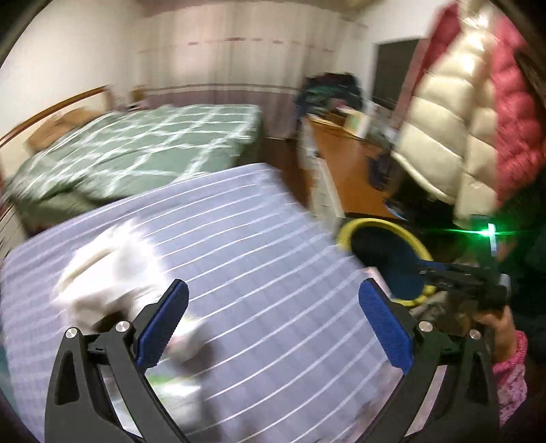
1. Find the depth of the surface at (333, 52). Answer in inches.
80.9 in.
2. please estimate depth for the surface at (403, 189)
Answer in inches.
26.3 in.
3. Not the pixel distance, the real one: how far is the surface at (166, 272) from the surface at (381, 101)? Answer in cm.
172.2 cm.
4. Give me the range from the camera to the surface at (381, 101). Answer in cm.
124.3 cm.
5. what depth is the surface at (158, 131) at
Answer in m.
1.207 m.
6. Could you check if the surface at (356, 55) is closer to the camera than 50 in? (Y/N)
N.
